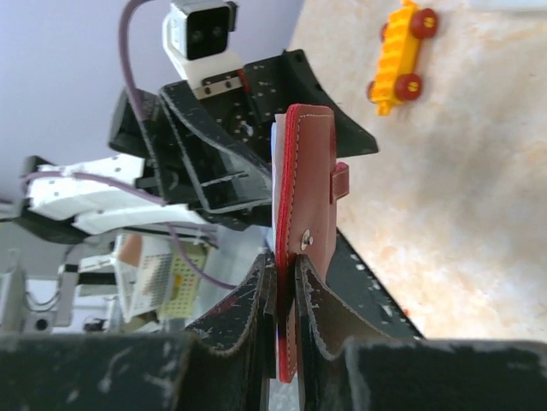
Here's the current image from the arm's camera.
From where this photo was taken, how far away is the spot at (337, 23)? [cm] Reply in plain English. Around 55.3 centimeters.
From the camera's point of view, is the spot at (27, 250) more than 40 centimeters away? Yes.
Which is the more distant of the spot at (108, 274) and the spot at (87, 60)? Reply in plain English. The spot at (108, 274) is more distant.
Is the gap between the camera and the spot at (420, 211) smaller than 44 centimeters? Yes.
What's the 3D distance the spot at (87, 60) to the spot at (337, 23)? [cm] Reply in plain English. Estimated: 44.7 centimeters.
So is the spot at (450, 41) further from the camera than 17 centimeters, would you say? Yes.
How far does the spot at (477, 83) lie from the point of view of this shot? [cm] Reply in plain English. Around 31.0 centimeters.
